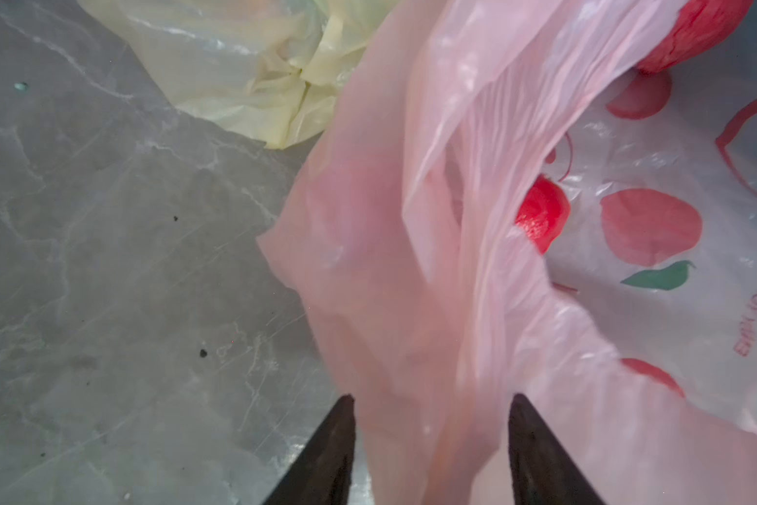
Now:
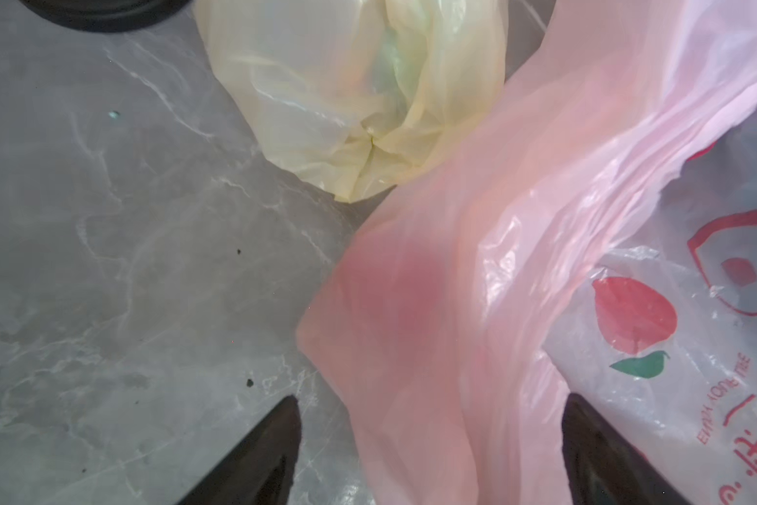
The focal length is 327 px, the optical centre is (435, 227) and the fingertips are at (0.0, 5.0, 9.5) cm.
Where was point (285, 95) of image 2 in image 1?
[169, 22]
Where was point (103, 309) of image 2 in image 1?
[40, 293]
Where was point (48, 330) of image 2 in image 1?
out of view
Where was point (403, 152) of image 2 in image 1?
[332, 81]
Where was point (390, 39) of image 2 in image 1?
out of view
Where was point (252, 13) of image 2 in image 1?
out of view
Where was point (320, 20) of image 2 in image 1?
out of view
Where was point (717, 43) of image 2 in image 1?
out of view
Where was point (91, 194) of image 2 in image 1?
[9, 174]
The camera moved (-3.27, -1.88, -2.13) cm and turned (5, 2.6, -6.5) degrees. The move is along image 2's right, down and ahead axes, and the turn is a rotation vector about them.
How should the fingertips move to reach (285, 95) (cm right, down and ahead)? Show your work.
In image 1: (169, 22)
Lens distortion: small
With the camera's turn undone = (169, 22) rotated by (-5, -2.6, 6.5) degrees = (182, 25)
Disparity in x = 182 − 285 = -103 px
Pixels from centre = 182 − 435 = -253 px
Depth = (focal length × move right − pixels from centre × move ahead) ÷ disparity = (327 × (-3.27) − (-253) × (-2.13)) ÷ (-103) = (-1069.29 − 538.89) ÷ (-103) = -1608.18 ÷ (-103) = 15.6 cm
Right of the camera ≈ -7.2 cm
Down from the camera ≈ -5.9 cm
Offset = (right, down, depth) − fingertips = (-7.2, -5.9, 15.6) − (0.0, 5.0, 9.5) = (-7.2, -10.9, 6.1) cm
If I closed now, would that point be between the fingertips? no
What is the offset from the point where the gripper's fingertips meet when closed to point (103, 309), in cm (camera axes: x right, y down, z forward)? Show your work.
In image 1: (40, 293)
Lens distortion: small
With the camera's turn undone = (40, 293) rotated by (-5, -2.6, 6.5) degrees = (-13, 278)
Disparity in x = -13 − 103 = -116 px
Pixels from centre = -13 − 435 = -448 px
Depth = (focal length × move right − pixels from centre × move ahead) ÷ disparity = (327 × (-3.27) − (-448) × (-2.13)) ÷ (-116) = (-1069.29 − 954.24) ÷ (-116) = -2023.53 ÷ (-116) = 17.4 cm
Right of the camera ≈ -17.7 cm
Down from the camera ≈ 4.1 cm
Offset = (right, down, depth) − fingertips = (-17.7, 4.1, 17.4) − (0.0, 5.0, 9.5) = (-17.7, -0.9, 7.9) cm
If I closed now, would that point be between the fingertips? no
